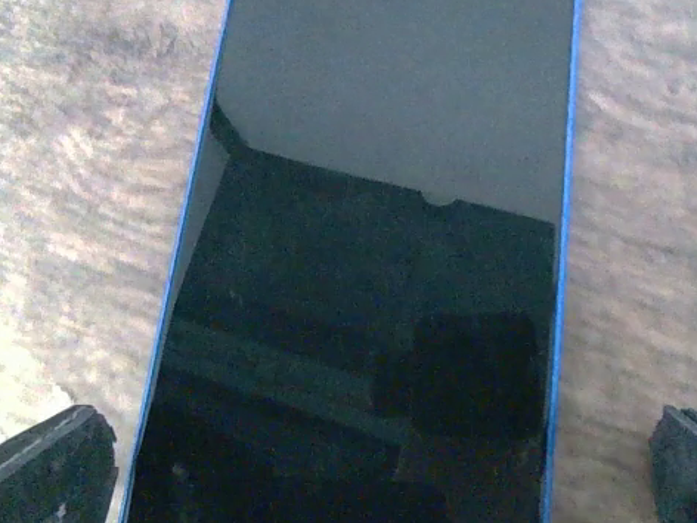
Checking: how far is the point at (x=656, y=432) from my camera right now? Approx. 93 mm
Checking: how far is the point at (x=166, y=398) from my camera right now? Approx. 106 mm
Checking: how far is the point at (x=182, y=355) from my camera right now? Approx. 107 mm
Checking: how far is the point at (x=640, y=243) from my camera right now? Approx. 104 mm
Checking: how far is the point at (x=2, y=161) from my camera right now? Approx. 133 mm
Checking: how far is the point at (x=659, y=412) from my camera right now? Approx. 99 mm
